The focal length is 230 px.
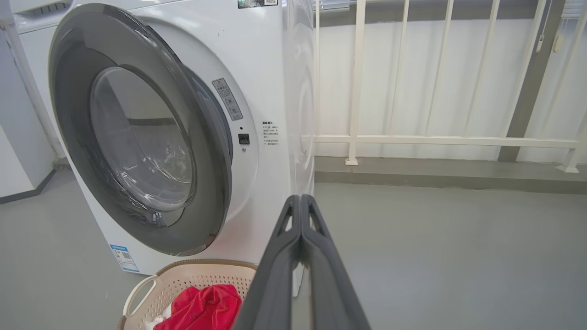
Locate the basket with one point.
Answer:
[183,274]

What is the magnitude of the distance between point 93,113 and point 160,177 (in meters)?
0.196

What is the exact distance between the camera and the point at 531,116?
1060 mm

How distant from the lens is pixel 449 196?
994 millimetres

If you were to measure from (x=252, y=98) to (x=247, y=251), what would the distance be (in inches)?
14.13

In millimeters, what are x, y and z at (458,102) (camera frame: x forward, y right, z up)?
(1098, 837, 304)

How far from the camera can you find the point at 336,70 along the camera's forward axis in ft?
3.662

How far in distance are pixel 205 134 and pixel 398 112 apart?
1099mm

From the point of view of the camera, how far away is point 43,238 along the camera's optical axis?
35.94 inches

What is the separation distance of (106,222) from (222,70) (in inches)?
21.87

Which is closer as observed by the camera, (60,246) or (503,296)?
(503,296)

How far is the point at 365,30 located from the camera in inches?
41.11

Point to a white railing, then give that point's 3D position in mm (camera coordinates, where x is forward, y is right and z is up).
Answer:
[440,139], at (1104, 743, 118)

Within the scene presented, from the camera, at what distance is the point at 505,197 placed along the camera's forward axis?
3.107 ft

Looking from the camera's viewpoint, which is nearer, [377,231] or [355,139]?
[377,231]

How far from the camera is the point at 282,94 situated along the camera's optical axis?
386 mm

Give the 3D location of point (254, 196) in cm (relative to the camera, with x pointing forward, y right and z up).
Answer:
(47.5, -7.8, -7.0)

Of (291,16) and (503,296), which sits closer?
(291,16)

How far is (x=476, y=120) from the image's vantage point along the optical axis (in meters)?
1.120
